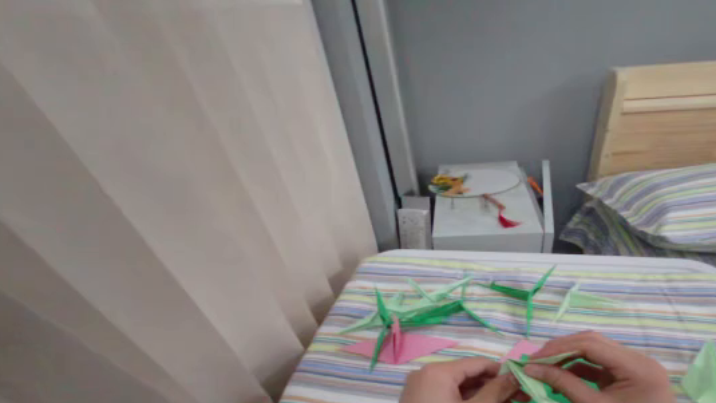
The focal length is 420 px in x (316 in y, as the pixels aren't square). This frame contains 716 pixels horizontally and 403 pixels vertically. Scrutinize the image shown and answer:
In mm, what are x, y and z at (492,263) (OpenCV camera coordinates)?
(192, 114, 579)

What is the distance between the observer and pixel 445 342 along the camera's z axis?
42.9 cm

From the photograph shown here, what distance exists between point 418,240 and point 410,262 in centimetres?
44.3

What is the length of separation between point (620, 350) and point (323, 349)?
331 millimetres

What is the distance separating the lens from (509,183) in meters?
1.083

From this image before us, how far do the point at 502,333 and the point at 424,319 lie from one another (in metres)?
0.092

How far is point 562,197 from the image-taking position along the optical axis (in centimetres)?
133.4

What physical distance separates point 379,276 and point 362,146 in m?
0.434

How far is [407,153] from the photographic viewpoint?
1048 mm

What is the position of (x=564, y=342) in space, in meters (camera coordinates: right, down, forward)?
(0.146, 0.131, 0.267)

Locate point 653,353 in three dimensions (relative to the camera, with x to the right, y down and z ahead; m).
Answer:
(0.302, 0.204, 0.367)

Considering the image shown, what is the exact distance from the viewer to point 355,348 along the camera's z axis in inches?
17.85

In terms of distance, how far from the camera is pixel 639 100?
1042 mm

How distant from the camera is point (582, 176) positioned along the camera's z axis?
128.6cm

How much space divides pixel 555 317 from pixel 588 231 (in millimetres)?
888

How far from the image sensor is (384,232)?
1035 mm

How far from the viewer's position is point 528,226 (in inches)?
33.68
